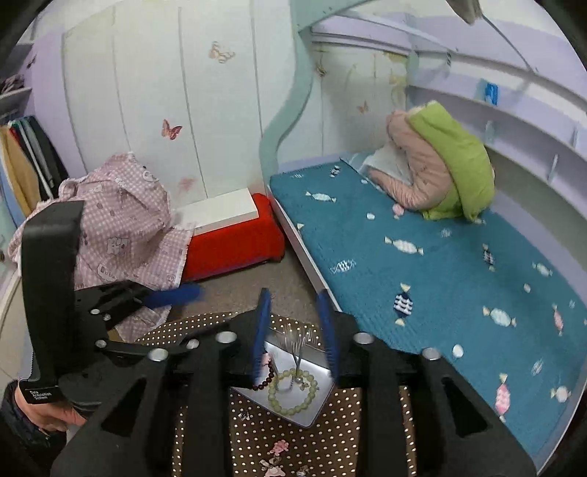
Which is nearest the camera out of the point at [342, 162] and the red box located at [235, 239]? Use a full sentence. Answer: For the point at [342, 162] versus the red box located at [235, 239], closer to the camera is the red box located at [235, 239].
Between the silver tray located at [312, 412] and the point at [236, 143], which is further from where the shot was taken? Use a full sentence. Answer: For the point at [236, 143] versus the silver tray located at [312, 412], the deeper object is the point at [236, 143].
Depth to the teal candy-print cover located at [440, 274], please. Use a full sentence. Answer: The teal candy-print cover located at [440, 274] lies at roughly 721 mm from the camera.
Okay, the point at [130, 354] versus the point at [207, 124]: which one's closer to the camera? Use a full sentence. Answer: In the comparison between the point at [130, 354] and the point at [207, 124], the closer to the camera is the point at [130, 354].
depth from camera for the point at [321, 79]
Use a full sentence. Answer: By my estimate, the point at [321, 79] is 1123 mm from the camera.
